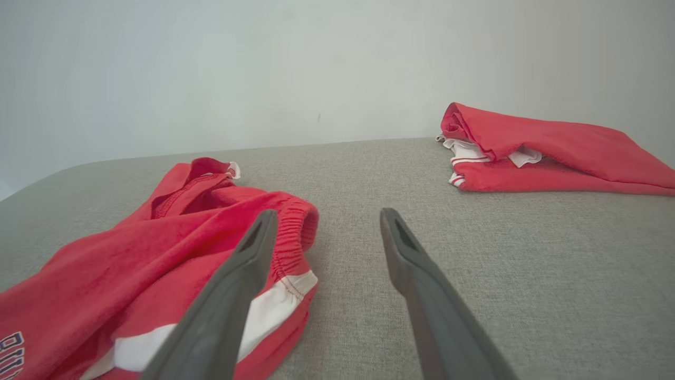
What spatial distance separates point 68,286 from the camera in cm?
16.7

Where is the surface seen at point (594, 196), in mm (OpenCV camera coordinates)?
(242, -12, 233)

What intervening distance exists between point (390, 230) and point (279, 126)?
0.54 meters

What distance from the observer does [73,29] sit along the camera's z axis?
1.676 ft

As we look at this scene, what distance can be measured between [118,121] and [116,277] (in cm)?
65.5

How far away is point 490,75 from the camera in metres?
0.47

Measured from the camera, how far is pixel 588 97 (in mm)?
461

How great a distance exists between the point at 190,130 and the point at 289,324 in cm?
62.0

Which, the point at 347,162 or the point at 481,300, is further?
the point at 347,162

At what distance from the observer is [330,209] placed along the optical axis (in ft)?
0.84

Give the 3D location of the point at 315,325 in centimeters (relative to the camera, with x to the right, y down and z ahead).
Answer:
(-1.5, 7.6, 16.5)

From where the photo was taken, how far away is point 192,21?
481 mm

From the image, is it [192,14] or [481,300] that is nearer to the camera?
[481,300]

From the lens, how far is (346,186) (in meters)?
0.29

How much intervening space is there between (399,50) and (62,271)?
543 mm

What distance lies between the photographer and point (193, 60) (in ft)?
1.71

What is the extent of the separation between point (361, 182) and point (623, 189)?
0.834 ft

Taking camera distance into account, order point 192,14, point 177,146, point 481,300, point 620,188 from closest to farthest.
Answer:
point 481,300 → point 620,188 → point 192,14 → point 177,146

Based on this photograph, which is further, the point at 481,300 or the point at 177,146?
the point at 177,146

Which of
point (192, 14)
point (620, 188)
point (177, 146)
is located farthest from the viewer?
point (177, 146)

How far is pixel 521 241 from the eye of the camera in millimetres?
198

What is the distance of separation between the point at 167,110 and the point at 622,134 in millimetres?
816

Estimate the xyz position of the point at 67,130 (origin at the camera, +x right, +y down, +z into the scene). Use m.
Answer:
(-0.730, -0.212, 0.649)
